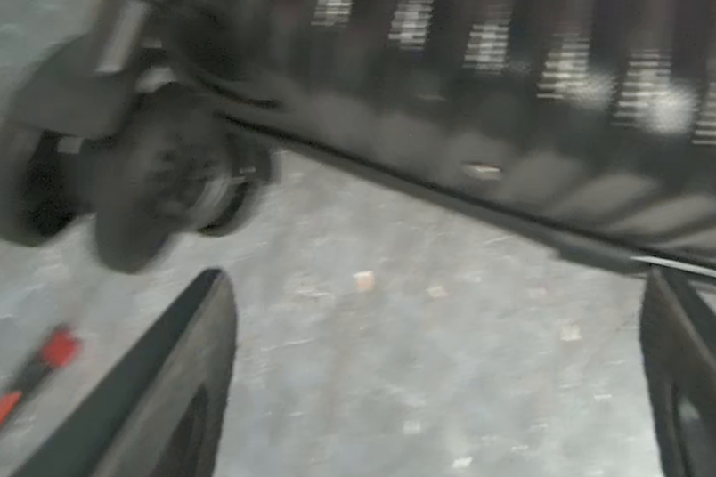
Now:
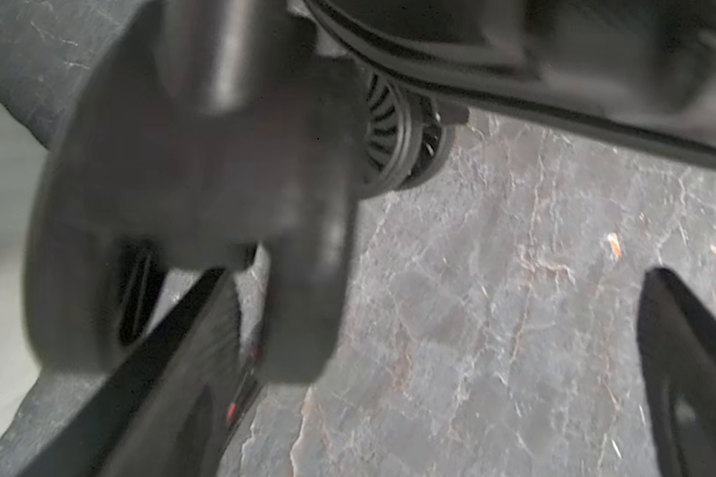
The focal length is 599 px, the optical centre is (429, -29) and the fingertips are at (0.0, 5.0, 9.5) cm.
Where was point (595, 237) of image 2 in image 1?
[352, 272]
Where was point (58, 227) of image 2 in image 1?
[13, 120]
